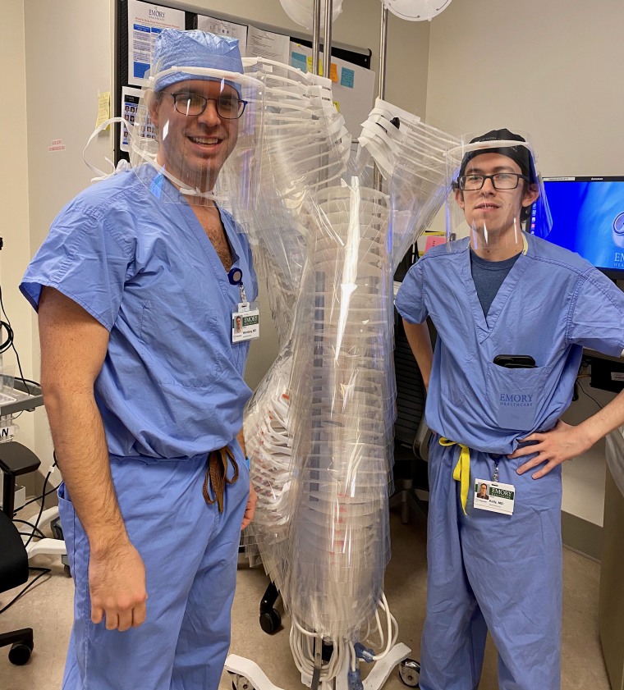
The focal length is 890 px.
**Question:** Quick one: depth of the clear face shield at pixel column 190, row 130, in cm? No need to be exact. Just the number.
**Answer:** 155

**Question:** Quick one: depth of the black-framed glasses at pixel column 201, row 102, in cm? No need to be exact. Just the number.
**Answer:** 155

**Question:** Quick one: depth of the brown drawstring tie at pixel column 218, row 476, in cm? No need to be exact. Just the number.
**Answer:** 165

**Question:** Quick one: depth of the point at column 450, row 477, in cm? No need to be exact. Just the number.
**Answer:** 198

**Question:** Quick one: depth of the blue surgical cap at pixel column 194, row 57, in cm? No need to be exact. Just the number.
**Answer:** 155

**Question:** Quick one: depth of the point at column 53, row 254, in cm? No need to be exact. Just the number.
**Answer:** 144

